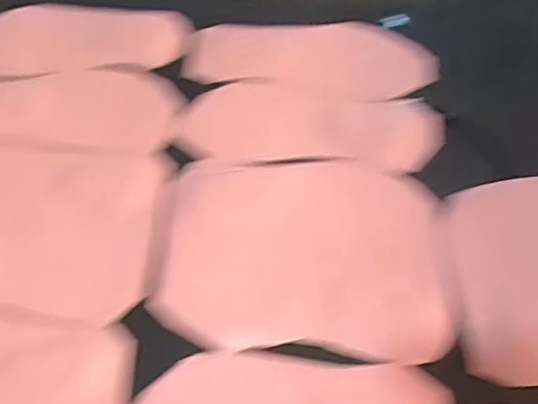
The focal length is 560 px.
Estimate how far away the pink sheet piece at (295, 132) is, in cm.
57.3
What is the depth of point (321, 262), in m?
0.499
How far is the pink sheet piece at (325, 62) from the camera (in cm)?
60.7
